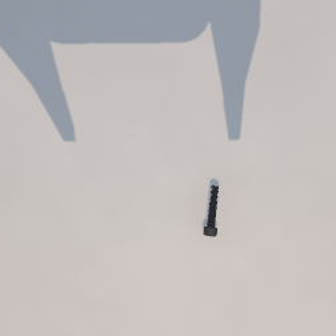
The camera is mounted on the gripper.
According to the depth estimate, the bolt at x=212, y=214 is 0.222 m from the camera.
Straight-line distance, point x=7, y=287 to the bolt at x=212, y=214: 0.127 m.
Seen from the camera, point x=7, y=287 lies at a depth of 0.233 m.
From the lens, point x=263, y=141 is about 0.227 m away.
